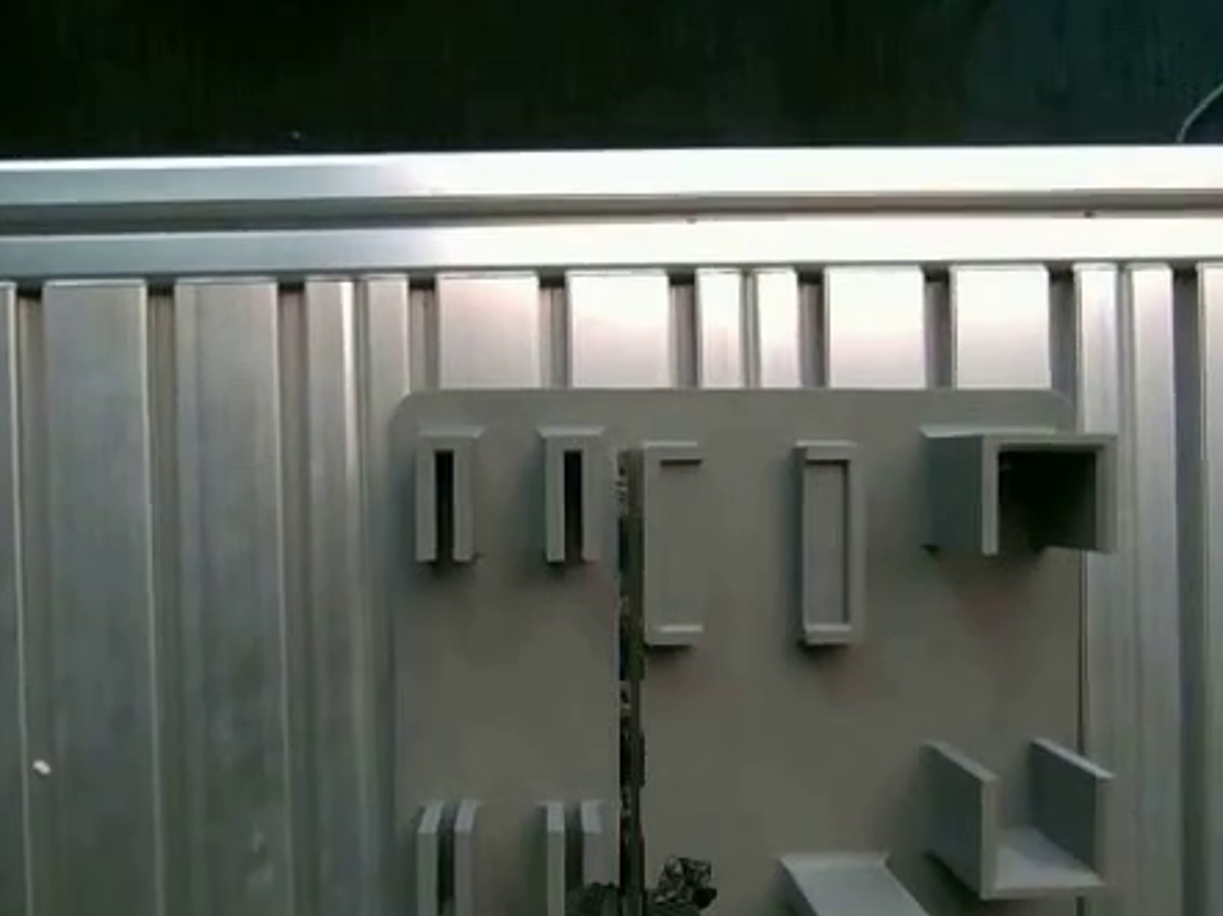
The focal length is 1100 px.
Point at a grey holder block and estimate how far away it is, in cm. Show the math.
Location: (1047, 859)
Edges: (927, 821), (1101, 817)
Size in the image = √((1101 − 927)² + (821 − 817)²) = 174 px
Actual size ≈ 4.8 cm
Distance = focal length × actual size / size in the image = 1100 × 4.8 / 174 = 30.3 cm
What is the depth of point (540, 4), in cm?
113.6
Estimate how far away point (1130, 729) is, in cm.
34.0
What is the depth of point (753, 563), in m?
0.328
